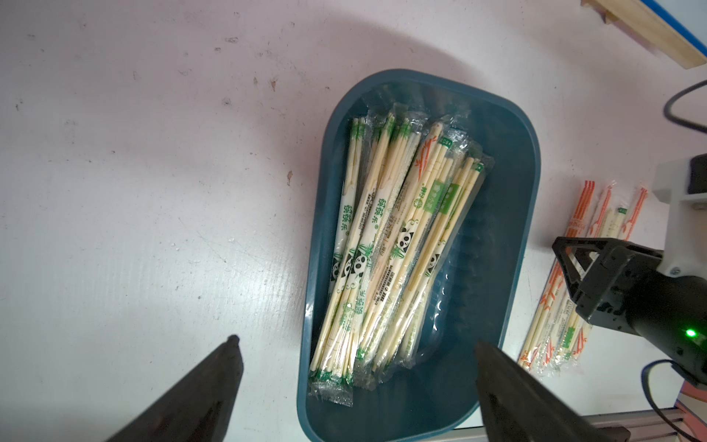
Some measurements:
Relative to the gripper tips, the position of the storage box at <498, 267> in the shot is higher.
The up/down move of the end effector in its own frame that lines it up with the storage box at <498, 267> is 4 centimetres down.
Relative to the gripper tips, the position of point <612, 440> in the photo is lower.
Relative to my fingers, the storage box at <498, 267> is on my right.
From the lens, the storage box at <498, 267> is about 21 centimetres away.
